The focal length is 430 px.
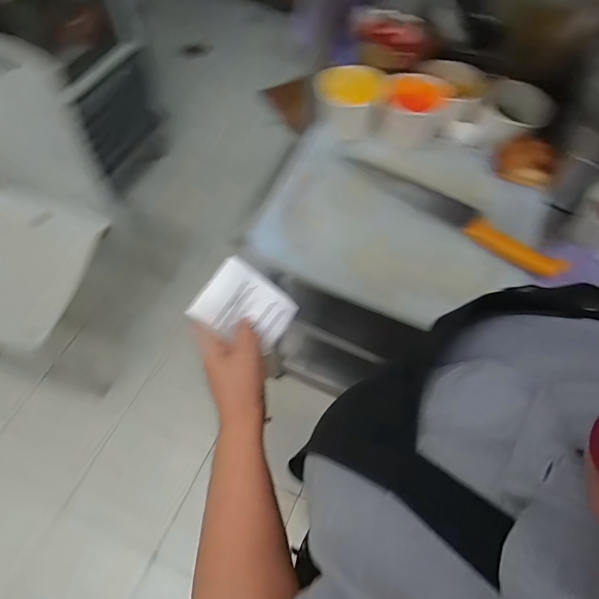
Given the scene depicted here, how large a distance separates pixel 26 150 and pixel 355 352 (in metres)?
0.918

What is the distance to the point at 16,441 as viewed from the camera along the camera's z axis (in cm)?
126.8

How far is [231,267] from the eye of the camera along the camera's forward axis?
45.6 centimetres

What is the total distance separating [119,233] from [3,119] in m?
0.557

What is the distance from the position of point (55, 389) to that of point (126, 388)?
8.38 inches

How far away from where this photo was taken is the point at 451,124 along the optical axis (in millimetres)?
727

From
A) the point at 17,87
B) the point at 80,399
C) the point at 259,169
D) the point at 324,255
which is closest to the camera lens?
the point at 324,255

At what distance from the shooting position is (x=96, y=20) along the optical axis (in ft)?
4.182

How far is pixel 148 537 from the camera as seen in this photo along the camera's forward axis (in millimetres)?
1301

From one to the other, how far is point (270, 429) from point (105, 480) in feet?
1.760

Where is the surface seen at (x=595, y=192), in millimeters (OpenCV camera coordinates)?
(452, -163, 655)

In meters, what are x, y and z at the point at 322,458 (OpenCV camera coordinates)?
(0.017, 0.119, 0.321)

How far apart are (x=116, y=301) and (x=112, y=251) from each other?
174 millimetres

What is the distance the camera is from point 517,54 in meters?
0.782

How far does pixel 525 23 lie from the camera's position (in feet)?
2.438

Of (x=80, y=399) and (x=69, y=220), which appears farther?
(x=80, y=399)

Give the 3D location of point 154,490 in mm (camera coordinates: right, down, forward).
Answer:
(-464, 612, 1374)

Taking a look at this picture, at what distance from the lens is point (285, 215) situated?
2.150 feet

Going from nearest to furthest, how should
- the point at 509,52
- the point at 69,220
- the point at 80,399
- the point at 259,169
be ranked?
the point at 509,52 < the point at 69,220 < the point at 80,399 < the point at 259,169

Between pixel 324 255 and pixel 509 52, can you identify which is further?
pixel 509 52

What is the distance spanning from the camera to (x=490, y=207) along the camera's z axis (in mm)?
703

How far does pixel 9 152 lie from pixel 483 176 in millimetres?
1065

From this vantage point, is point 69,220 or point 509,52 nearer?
point 509,52
